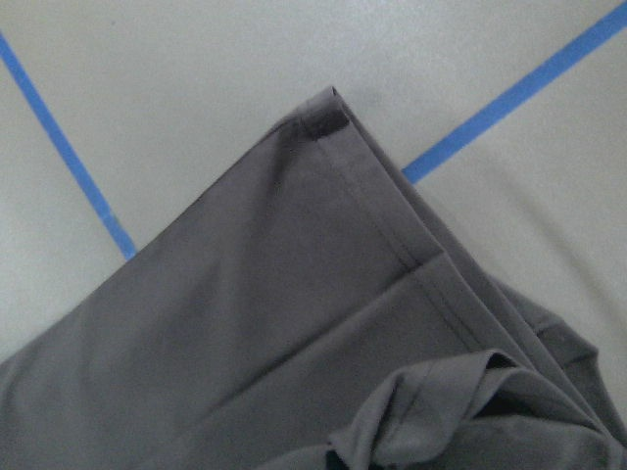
From the camera's point of view, is point (313,436) or point (16,241) farther away?
[A] point (313,436)
[B] point (16,241)
[B]
Does point (426,326) appear closer to the camera than point (197,192) in this picture?
[A] Yes
[B] No
[A]
Please tell me the depth of point (528,145) as seen from the camera.
[A] 0.371 m
[B] 0.221 m
[B]
What's the straight distance from point (380,211) over to point (528,145)?
[A] 0.017 m
[B] 0.078 m
[C] 0.167 m
[D] 0.036 m
[B]
Say how far point (426,326) is from point (65,373).
[A] 0.227 m
[B] 0.125 m
[A]
